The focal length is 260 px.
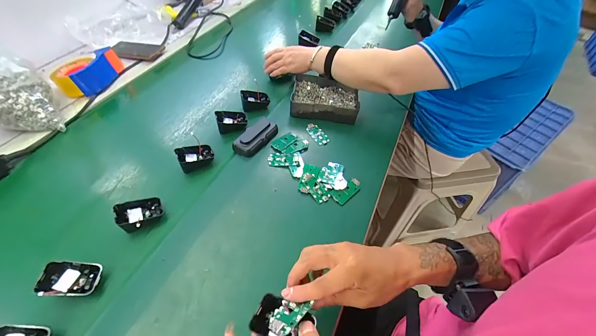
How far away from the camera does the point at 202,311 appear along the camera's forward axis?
37.3 cm

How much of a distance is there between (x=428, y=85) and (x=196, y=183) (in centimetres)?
52.7

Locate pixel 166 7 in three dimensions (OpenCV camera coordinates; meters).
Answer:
(-0.473, -0.576, 0.945)

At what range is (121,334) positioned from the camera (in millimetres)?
353

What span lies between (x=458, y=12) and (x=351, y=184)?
511mm

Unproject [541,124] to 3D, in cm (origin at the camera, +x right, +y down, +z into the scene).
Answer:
(113.6, -20.4, 122.8)

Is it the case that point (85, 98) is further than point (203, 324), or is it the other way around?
point (85, 98)

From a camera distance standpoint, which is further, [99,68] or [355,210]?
[99,68]

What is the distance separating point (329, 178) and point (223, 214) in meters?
0.210

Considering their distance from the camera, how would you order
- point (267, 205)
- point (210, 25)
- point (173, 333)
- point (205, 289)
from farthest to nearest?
point (210, 25)
point (267, 205)
point (205, 289)
point (173, 333)

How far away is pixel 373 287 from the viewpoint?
0.285 m

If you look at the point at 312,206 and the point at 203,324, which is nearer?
the point at 203,324

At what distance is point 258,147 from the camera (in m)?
0.559

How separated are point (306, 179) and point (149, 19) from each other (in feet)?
2.988

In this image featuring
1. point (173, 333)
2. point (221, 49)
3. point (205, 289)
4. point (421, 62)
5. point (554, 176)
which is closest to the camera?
point (173, 333)

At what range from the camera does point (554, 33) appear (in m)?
0.477

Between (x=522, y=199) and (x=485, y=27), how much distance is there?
141.4 centimetres

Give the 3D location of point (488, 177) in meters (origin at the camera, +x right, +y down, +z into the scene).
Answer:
(0.625, 0.030, 0.866)

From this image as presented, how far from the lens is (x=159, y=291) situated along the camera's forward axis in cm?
38.5

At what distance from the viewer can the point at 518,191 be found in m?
1.487

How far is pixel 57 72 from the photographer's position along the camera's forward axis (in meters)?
0.669

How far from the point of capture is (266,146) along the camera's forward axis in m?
0.584

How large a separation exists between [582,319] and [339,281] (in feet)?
0.603
